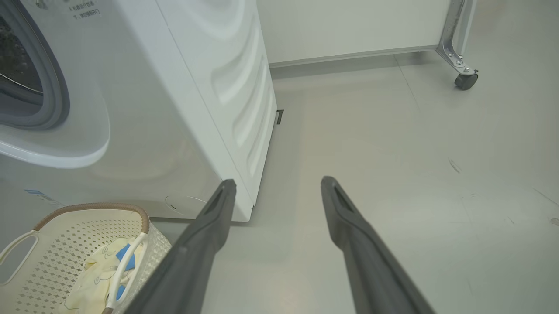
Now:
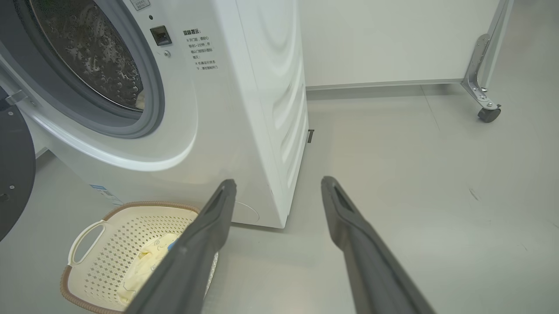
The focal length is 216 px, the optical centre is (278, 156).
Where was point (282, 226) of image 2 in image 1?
[246, 218]
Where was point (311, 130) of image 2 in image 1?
[280, 110]
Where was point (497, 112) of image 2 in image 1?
[475, 78]
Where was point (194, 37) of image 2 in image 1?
out of view
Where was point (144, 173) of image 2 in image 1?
[72, 171]
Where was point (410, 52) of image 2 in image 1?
[381, 17]
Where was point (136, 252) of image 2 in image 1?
[83, 262]
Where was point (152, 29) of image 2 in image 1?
out of view
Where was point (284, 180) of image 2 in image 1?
[243, 167]
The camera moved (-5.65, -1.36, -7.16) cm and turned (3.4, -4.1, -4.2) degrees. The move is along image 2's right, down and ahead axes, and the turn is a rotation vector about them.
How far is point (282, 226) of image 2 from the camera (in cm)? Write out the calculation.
In image 1: (246, 218)
Lens distortion: small
Without the rotation = (246, 218) rotated by (-3.4, 4.1, 4.2) degrees = (256, 230)
Shift in x = 256 - 282 = -26 px
Pixels from centre = 256 - 278 = -22 px
Depth = (focal length · move right - pixels from centre · move ahead) / shift = (216 · (-5.65) - (-22) · (-7.16)) / (-26) = (-1220.4 - 157.52) / (-26) = -1377.92 / (-26) = 53.0 cm
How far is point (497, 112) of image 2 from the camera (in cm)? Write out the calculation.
In image 1: (475, 78)
Lens distortion: too large to triangulate
Depth ≈ 68.5 cm
